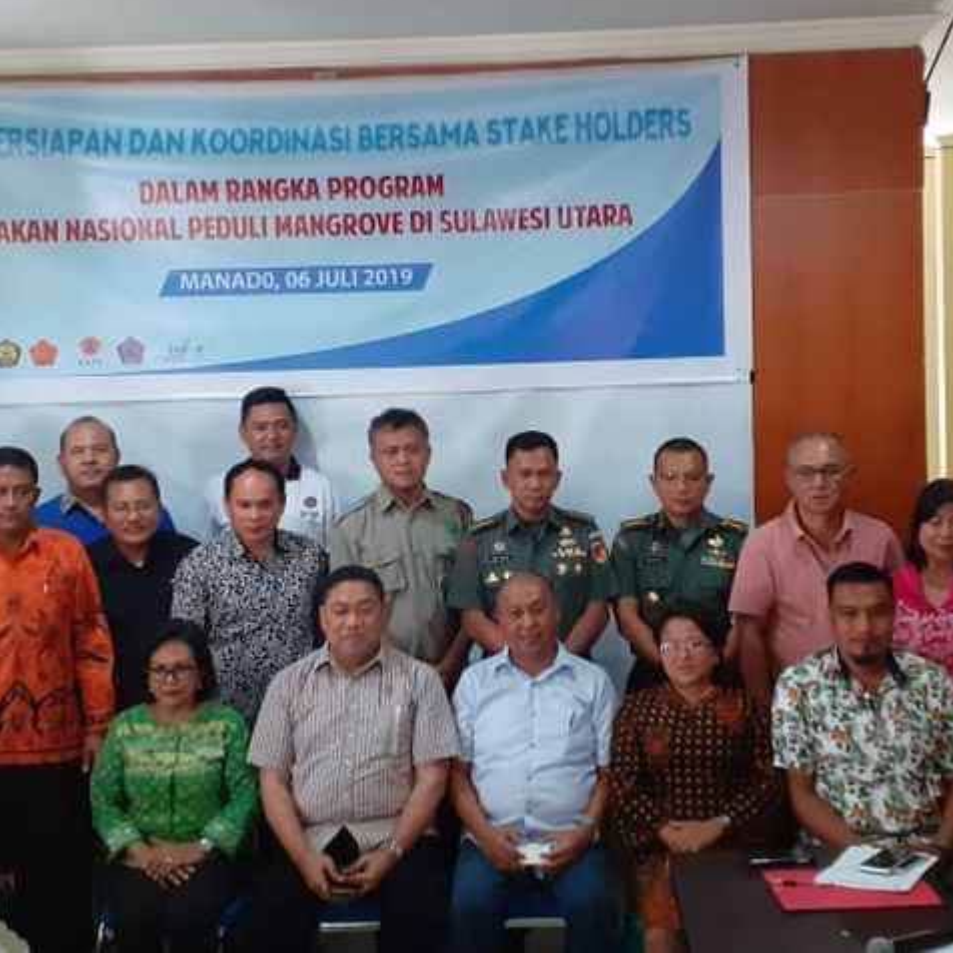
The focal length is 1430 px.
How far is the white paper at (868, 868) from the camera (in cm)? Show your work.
Edge pixels: (819, 870), (922, 878)
Actual span across the line of sight: about 20.7 cm
Span in the image = sqrt((922 - 819)^2 + (878 - 870)^2) = 103 px
Depth = focal length * actual span / span in the image = 1430 * 20.7 / 103 = 287.4 cm
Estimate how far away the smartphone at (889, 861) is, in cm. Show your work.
Edge pixels: (860, 865), (927, 856)
Actual span across the line of sight: about 13.8 cm
Span in the image = sqrt((927 - 860)^2 + (865 - 856)^2) = 68 px
Depth = focal length * actual span / span in the image = 1430 * 13.8 / 68 = 290.2 cm
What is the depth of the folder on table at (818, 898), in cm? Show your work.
Edge pixels: (769, 891), (937, 891)
Actual span across the line of sight: about 32.8 cm
Span in the image = 937 - 769 = 168 px
Depth = focal length * actual span / span in the image = 1430 * 32.8 / 168 = 279.2 cm
